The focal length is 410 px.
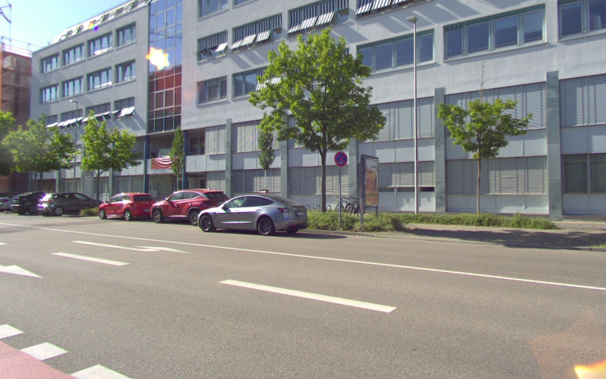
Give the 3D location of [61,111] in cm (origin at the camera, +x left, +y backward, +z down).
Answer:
(2747, -4693, -862)

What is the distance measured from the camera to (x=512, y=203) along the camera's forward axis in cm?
2045

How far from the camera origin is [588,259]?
9.14 meters

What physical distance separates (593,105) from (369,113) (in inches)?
431

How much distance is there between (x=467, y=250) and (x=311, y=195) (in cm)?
1706

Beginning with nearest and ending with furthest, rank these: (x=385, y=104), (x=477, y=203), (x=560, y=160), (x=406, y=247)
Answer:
(x=406, y=247) → (x=560, y=160) → (x=477, y=203) → (x=385, y=104)

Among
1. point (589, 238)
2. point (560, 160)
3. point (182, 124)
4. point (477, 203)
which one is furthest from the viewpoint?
point (182, 124)

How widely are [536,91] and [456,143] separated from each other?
5356mm

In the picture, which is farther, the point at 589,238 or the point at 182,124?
the point at 182,124

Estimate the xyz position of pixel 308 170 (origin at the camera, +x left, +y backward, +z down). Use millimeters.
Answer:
(-407, -27532, -1223)

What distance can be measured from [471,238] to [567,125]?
9.63 m

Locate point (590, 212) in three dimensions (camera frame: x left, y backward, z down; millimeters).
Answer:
(-13180, -18554, 1036)

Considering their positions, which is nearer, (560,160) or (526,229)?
(526,229)

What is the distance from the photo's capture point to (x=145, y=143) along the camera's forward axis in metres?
37.8

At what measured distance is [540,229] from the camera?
1590 cm

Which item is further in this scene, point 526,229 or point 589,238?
point 526,229

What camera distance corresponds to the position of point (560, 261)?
29.7 ft

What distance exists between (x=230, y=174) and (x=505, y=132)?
20.1 m

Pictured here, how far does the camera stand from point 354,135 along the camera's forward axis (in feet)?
54.4

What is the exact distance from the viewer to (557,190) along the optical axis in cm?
1902

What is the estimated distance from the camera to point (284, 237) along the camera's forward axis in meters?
14.4

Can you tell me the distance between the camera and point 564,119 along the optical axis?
18978 mm

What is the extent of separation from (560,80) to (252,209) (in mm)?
15694
